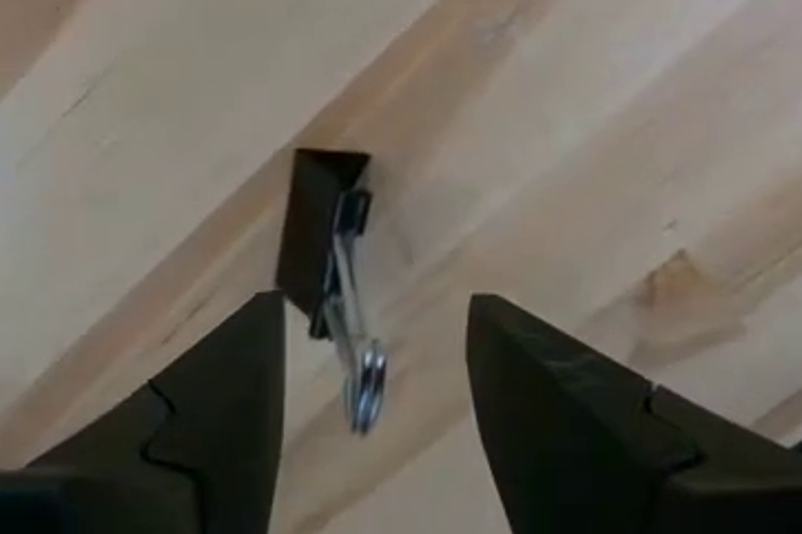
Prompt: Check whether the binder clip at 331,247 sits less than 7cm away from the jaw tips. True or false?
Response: True.

